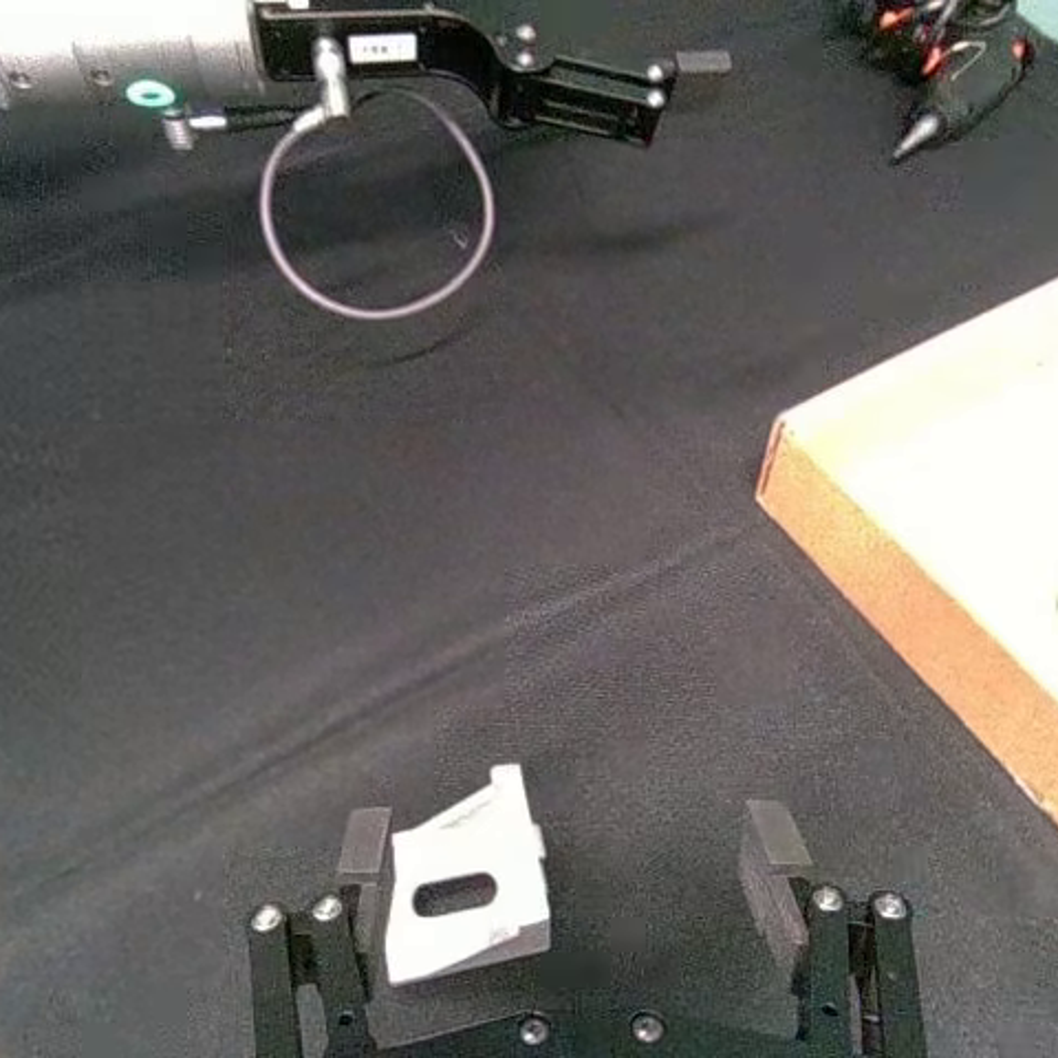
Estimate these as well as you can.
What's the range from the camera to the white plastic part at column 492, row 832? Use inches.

around 8.4 inches

